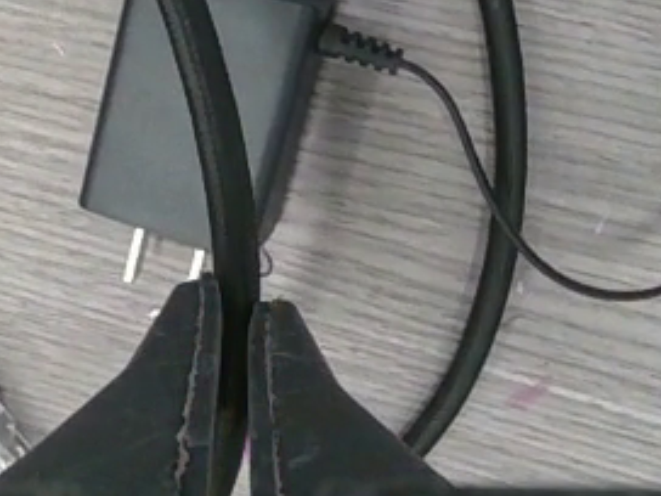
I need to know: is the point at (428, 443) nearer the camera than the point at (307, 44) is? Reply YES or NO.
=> NO
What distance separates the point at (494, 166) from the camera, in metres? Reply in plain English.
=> Around 0.201 meters.
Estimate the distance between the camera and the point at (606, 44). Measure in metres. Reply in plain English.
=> Depth: 0.196 meters.
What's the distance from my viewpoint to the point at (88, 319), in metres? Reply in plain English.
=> Its depth is about 0.230 meters.
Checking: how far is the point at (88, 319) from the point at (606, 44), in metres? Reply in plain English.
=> roughly 0.122 meters
